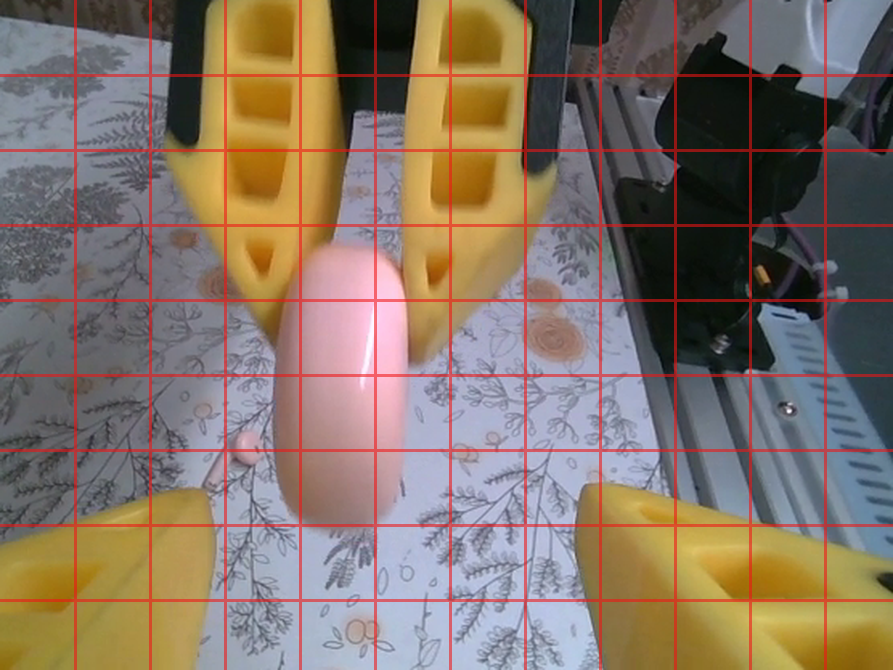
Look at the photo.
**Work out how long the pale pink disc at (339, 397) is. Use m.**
My estimate is 0.04 m.

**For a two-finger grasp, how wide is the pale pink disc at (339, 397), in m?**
Around 0.02 m across.

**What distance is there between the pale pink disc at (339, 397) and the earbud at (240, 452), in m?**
Estimated: 0.22 m.

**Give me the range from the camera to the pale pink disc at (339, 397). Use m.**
Close to 0.09 m.

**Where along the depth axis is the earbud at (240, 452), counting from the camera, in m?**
It's about 0.29 m away.

